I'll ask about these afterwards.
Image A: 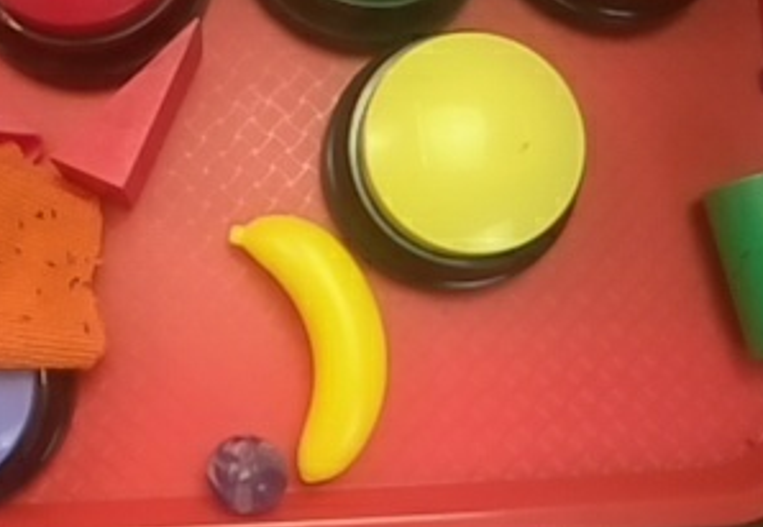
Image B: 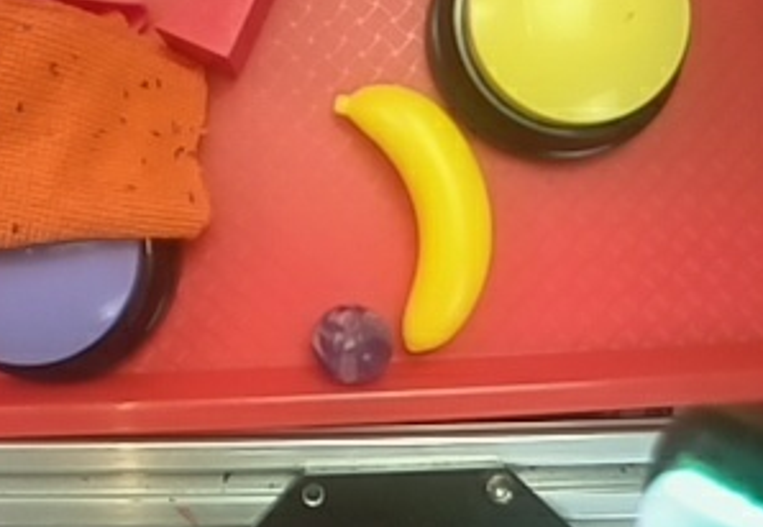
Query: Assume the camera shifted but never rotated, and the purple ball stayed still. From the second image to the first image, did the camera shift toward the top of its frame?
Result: yes
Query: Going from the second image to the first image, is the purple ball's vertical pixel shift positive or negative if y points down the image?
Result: positive
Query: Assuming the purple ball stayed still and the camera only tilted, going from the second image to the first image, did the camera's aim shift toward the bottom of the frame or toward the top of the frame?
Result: toward the top of the frame
